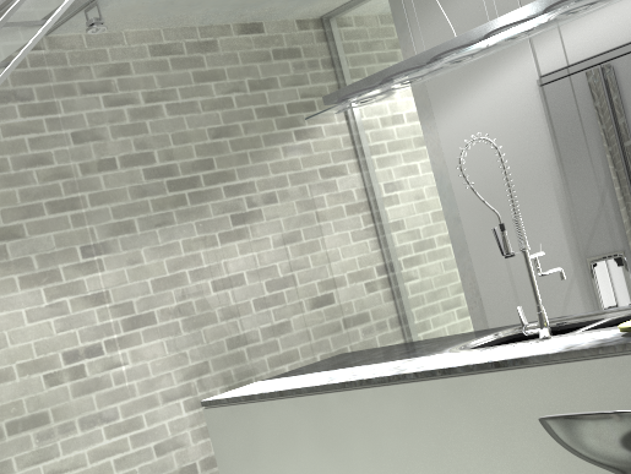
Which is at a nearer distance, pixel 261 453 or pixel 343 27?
pixel 261 453

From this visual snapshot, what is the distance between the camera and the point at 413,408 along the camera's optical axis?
382 cm

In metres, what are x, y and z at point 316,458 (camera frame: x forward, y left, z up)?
(4.21, -0.01, -0.86)

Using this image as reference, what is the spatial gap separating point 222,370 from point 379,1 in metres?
2.51

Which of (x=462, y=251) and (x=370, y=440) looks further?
(x=462, y=251)

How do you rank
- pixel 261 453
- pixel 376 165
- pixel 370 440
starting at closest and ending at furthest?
pixel 370 440 < pixel 261 453 < pixel 376 165

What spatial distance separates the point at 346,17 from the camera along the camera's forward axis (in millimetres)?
7156

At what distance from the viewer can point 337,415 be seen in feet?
13.4

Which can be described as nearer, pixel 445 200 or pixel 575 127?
pixel 575 127

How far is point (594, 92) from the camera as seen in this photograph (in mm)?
5227

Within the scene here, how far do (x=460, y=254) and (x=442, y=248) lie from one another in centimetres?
92

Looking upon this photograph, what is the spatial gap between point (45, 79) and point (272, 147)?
5.17ft

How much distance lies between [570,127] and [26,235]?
2730 millimetres

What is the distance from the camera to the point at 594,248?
5.37m

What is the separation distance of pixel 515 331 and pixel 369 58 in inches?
122

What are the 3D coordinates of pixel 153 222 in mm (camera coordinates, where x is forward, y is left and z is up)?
(6065, 906, 84)

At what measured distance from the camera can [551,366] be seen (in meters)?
3.39

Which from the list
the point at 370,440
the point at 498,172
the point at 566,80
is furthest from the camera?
the point at 498,172

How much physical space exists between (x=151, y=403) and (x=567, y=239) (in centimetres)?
231

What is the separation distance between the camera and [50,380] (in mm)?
5424

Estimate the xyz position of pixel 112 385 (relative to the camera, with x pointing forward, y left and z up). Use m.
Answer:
(5.66, 1.08, -0.78)

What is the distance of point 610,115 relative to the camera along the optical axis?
5210 mm

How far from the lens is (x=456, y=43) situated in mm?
4247
